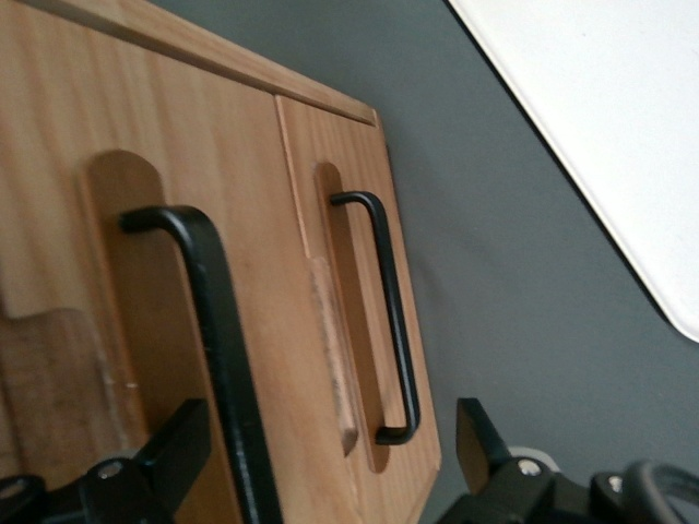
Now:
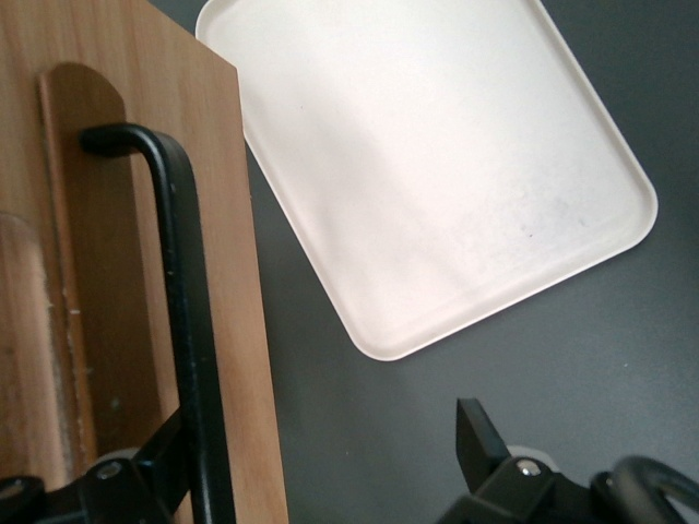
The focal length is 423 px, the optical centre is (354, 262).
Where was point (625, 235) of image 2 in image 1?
out of view
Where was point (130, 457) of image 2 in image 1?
on the gripper
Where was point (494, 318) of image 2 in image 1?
out of view
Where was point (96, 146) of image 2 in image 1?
moved
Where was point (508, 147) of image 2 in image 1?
out of view
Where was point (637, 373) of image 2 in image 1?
out of view
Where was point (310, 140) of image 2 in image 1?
[602, 68]
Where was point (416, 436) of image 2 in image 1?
out of view
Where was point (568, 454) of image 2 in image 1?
out of view
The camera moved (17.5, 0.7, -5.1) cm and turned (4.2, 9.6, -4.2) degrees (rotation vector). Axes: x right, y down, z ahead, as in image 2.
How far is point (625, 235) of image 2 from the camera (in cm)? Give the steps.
In image 1: out of view, so can't triangulate
Depth: about 32.4 cm
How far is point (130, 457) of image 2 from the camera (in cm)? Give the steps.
In image 1: it moves with the camera, so can't triangulate
Depth: about 10.5 cm
